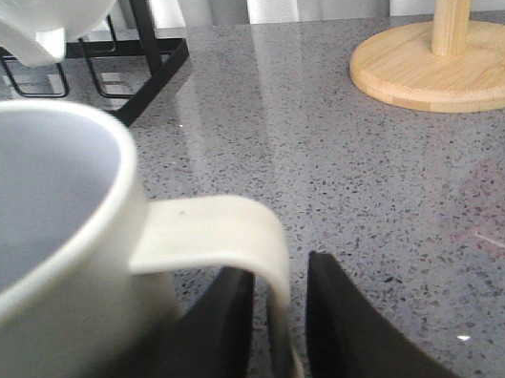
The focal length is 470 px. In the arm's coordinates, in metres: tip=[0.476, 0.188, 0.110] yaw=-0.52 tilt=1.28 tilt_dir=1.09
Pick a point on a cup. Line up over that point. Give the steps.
Cup: at (38, 3)
Spot straight below the gripper: (290, 303)
Offset right in the image ≈ -0.134 m
Offset up in the image ≈ 0.193 m
Image right, in the arm's axes = (cos(yaw), sin(yaw)) = (cos(-0.52), sin(-0.52)) = (0.868, -0.497)
Image up, in the arm's axes = (-sin(yaw), cos(yaw)) = (0.497, 0.868)
Move = offset right * image right + offset up * image up = -0.134 * (0.868, -0.497) + 0.193 * (0.497, 0.868) = (-0.020, 0.234) m
Goal = tip + move = (0.476, 0.188) + (-0.020, 0.234) = (0.456, 0.422) m
Length of the move = sqrt((-0.020)^2 + 0.234^2) = 0.235 m
Already lined up (within 0.02 m)? 0.235 >= 0.02, so no
